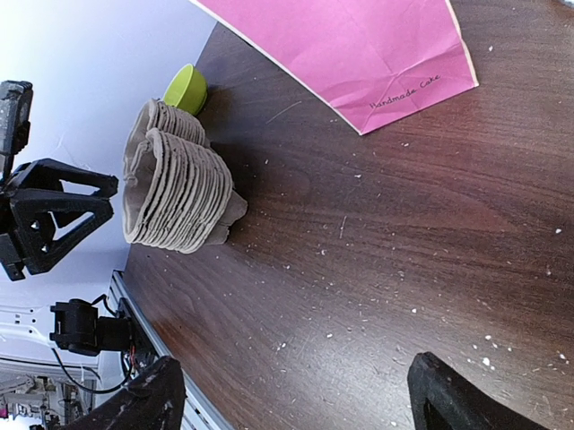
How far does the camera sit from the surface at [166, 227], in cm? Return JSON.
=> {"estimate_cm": 26.3}
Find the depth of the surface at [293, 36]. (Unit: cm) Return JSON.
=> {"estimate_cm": 15.2}
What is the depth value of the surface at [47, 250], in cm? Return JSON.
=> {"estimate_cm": 18.1}
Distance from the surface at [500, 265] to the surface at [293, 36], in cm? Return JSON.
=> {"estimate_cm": 18.4}
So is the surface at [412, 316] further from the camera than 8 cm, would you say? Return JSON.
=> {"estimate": true}
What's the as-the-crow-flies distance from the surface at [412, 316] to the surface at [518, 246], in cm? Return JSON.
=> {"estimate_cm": 8.5}
